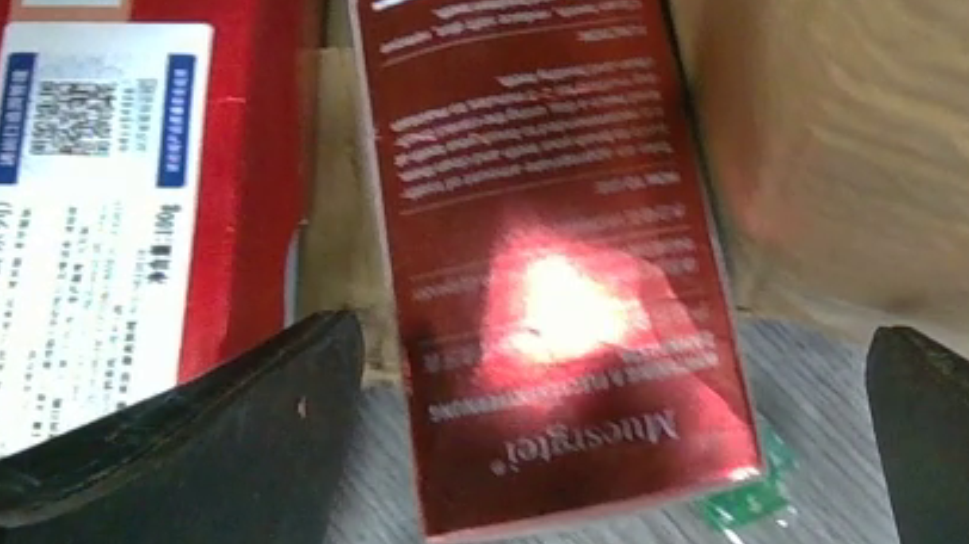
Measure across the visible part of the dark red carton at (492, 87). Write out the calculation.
True size ≈ 5.5 cm
Opposite edges: (366, 105), (678, 61)
Size in the image = √((678 - 366)² + (105 - 61)²) = 315 px
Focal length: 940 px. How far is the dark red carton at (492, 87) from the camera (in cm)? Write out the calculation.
Depth = focal length × true size / size in the image = 940 × 5.5 / 315 = 16.4 cm
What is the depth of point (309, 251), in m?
0.189
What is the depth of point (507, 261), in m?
0.155
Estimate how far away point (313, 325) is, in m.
0.137
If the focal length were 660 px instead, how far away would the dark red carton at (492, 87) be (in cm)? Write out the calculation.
Depth = focal length × true size / size in the image = 660 × 5.5 / 315 = 11.5 cm
